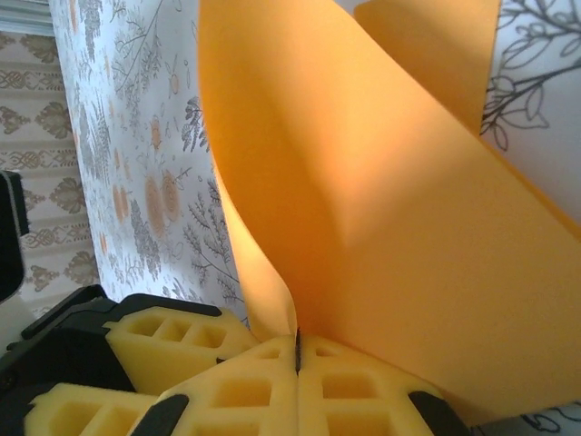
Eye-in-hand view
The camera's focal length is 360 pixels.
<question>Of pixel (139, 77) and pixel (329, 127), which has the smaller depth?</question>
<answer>Pixel (329, 127)</answer>
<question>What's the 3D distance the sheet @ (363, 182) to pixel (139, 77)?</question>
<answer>Approx. 20.0 centimeters</answer>
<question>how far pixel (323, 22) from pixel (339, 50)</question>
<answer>Approx. 0.7 centimeters</answer>
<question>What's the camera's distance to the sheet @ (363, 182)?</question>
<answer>Approx. 7.0 centimeters</answer>
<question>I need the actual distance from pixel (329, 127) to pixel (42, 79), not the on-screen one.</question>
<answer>Approx. 77.2 centimeters</answer>
